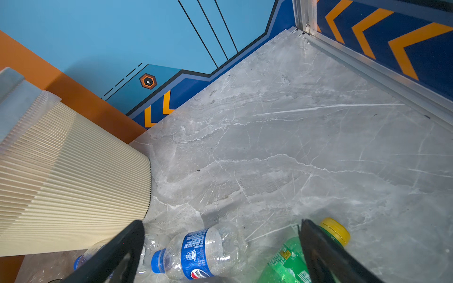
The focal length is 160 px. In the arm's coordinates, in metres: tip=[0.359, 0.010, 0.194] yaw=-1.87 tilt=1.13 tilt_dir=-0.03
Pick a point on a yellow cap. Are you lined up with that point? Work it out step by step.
Yellow cap: at (329, 224)
Spot straight below the gripper: (281, 241)
Error right in the image ≈ 0.065 m
Error up in the image ≈ 0.014 m
Image right, in the arm's axes = (cos(yaw), sin(yaw)) = (cos(-1.87), sin(-1.87)) = (-0.295, -0.956)
Image up, in the arm's axes = (-sin(yaw), cos(yaw)) = (0.956, -0.295)
Move = error right × image right + error up × image up = 0.065 × (-0.295, -0.956) + 0.014 × (0.956, -0.295) = (-0.006, -0.066) m
New position = tip + move = (0.359, 0.010) + (-0.006, -0.066) = (0.353, -0.056) m
Distance to move = √((-0.006)² + (-0.066)²) = 0.066 m
Lined up (within 0.02 m)? 0.066 ≥ 0.02, so no
